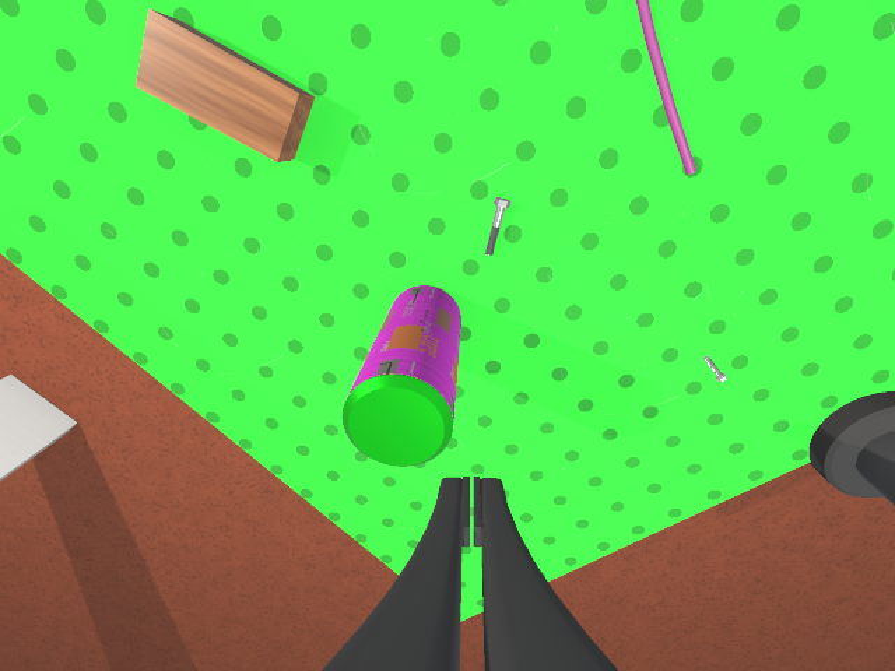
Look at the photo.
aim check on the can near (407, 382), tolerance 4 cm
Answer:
yes
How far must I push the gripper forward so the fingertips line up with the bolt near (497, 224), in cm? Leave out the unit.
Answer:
18.8
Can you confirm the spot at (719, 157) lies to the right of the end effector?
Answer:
yes
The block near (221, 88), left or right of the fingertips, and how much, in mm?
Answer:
142 left
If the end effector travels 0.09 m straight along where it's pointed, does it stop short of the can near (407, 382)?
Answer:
no
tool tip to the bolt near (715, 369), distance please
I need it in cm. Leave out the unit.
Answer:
27.0
